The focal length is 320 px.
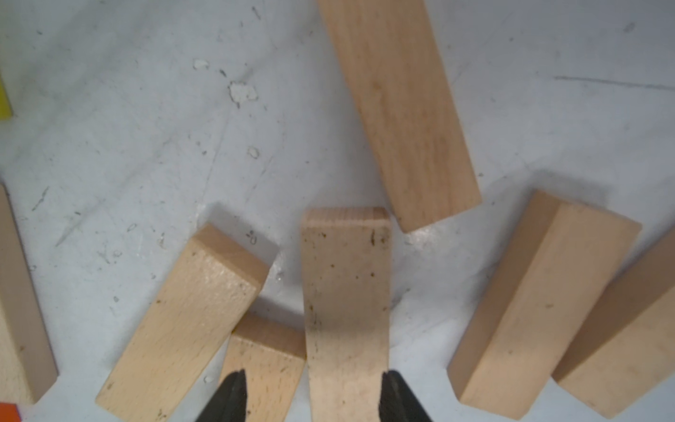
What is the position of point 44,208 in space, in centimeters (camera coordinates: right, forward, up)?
(-11.3, 11.4, 0.1)

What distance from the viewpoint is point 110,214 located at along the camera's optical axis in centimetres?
11.4

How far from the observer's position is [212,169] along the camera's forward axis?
4.29 inches

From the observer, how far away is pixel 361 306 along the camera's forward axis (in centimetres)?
11.0

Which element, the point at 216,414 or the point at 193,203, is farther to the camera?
the point at 193,203

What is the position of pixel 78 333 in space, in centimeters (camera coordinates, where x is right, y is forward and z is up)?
(-11.3, 13.2, -5.0)

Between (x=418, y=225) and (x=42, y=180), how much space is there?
136mm

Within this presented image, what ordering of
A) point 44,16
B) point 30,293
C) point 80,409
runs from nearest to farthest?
point 44,16 < point 30,293 < point 80,409

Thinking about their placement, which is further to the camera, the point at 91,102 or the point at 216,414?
the point at 91,102

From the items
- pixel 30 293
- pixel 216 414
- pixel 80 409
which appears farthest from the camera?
pixel 80 409

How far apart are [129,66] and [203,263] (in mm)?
65

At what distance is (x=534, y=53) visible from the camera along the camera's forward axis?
0.097 meters

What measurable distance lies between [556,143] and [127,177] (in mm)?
144

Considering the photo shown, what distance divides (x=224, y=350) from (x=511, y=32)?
146 mm

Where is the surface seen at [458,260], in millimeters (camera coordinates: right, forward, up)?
(43, 118, -16)

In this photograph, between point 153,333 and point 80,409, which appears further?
point 80,409

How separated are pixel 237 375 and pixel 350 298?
41 millimetres

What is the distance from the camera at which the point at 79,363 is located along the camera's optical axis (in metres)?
0.137

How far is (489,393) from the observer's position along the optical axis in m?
0.117

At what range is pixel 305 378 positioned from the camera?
136 mm

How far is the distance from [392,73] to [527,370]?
0.330ft

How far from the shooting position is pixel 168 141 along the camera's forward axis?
0.106 metres

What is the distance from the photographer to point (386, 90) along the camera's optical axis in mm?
88
